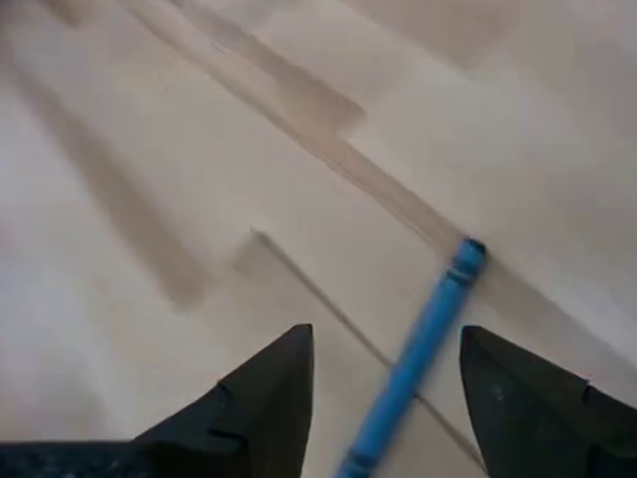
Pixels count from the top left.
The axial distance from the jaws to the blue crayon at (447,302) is 0.029 m.
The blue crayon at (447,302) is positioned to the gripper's right.
